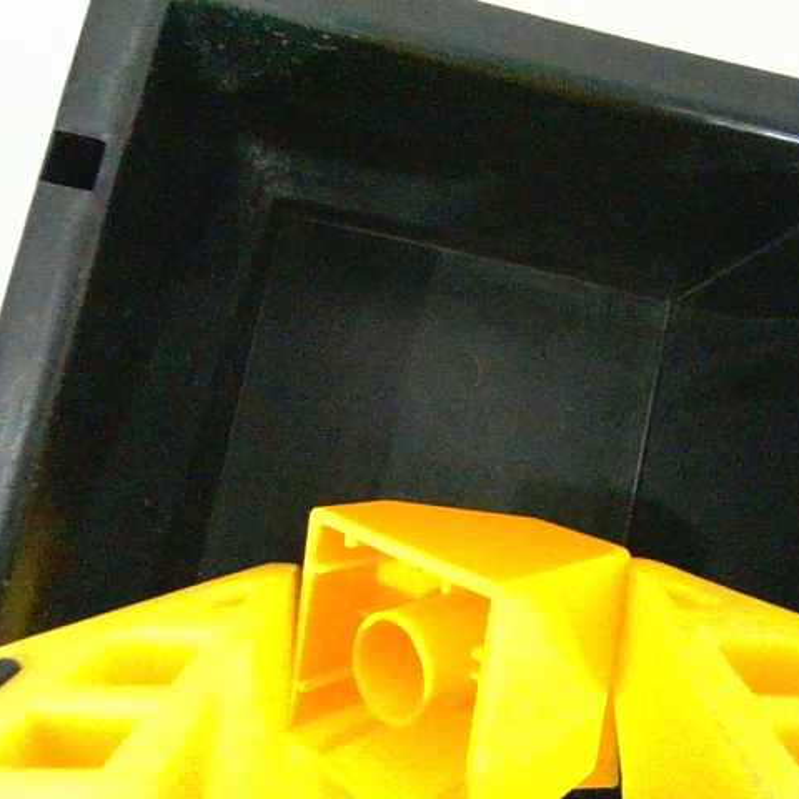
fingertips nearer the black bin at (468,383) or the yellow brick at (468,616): The yellow brick.
